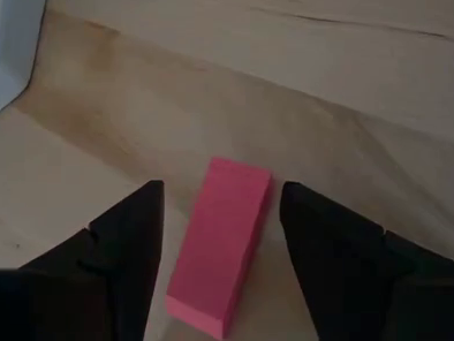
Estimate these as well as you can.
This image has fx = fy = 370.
1. to reach the pink eraser at (221, 240) the gripper should move how much each direction in its frame
I need it in centimetres. Roughly is fine.
0 cm to the left / 1 cm down / 1 cm back
